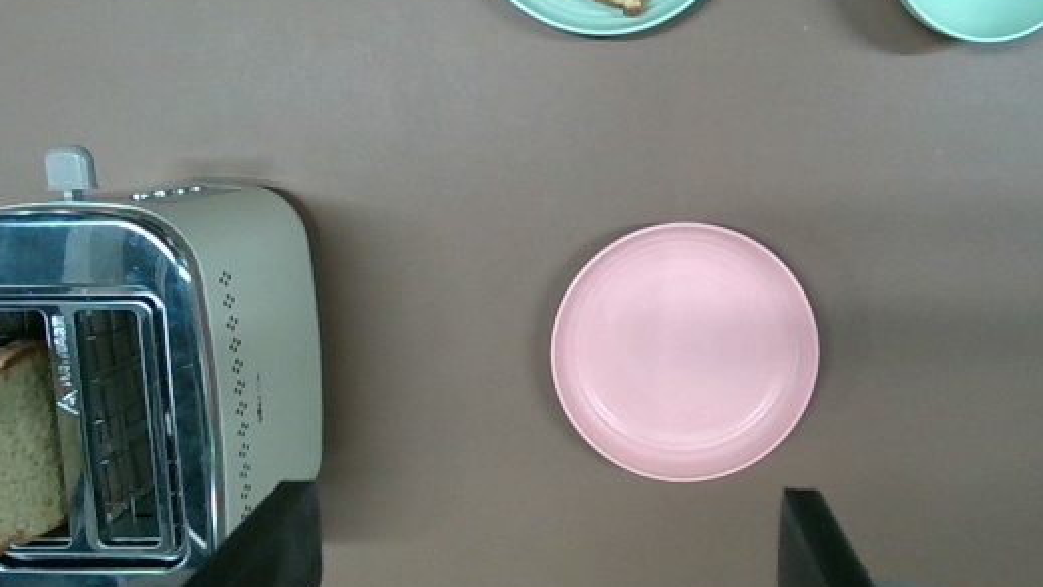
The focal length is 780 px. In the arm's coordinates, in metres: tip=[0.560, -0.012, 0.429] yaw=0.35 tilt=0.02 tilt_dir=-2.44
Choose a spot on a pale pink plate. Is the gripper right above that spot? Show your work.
Pale pink plate: at (686, 332)
Spot straight below the gripper: (600, 266)
Gap right in the picture ≈ 0.064 m
Gap up in the picture ≈ -0.054 m
Picture right, in the arm's axes = (cos(yaw), sin(yaw)) = (cos(0.35), sin(0.35)) = (0.939, 0.343)
Picture up, in the arm's axes = (-sin(yaw), cos(yaw)) = (-0.343, 0.939)
Move = gap right · picture right + gap up · picture up = 0.064 · (0.939, 0.343) + (-0.054) · (-0.343, 0.939) = (0.079, -0.029) m
Goal = tip + move = (0.560, -0.012) + (0.079, -0.029) = (0.639, -0.041) m
Length of the move = √(0.079² + (-0.029)²) = 0.084 m
Lined up (within 0.02 m)? 0.084 ≥ 0.02, so no
